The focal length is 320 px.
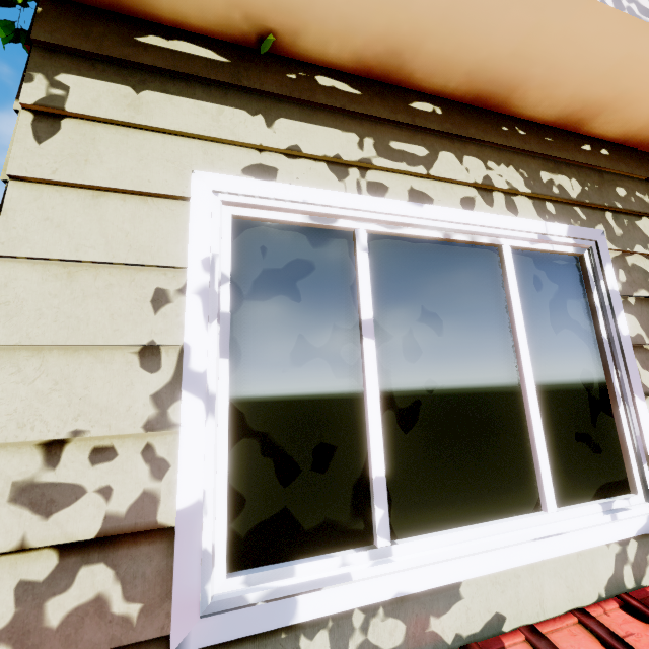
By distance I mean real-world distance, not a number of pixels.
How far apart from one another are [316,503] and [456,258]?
1.14m

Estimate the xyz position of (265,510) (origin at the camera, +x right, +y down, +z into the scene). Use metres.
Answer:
(-0.18, 0.58, 1.01)

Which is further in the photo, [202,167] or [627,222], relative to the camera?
[627,222]

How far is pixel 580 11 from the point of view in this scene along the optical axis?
1229 millimetres

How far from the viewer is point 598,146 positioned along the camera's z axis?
1863mm

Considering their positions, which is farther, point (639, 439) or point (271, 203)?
point (639, 439)

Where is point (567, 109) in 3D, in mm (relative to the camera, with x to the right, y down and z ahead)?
(1246, -1106, 1665)

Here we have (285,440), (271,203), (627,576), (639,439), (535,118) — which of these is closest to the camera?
(285,440)

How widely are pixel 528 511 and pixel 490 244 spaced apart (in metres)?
1.13

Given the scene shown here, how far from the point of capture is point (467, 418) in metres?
1.29

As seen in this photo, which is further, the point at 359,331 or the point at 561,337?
the point at 561,337

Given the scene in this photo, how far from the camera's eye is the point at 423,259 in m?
1.40

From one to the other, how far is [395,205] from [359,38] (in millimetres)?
665

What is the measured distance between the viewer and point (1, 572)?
2.54 ft

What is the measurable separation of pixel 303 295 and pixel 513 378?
98cm

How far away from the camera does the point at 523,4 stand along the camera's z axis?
120 cm

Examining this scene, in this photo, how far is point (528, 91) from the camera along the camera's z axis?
1557 mm

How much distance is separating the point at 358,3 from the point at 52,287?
1.41 meters

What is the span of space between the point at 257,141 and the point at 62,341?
0.92 meters

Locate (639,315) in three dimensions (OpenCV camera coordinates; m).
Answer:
(1.60, -0.04, 1.65)

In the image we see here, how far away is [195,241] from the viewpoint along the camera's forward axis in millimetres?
1063

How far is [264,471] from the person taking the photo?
1.04 meters

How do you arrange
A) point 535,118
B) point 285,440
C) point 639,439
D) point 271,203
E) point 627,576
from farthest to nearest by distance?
point 535,118, point 639,439, point 627,576, point 271,203, point 285,440
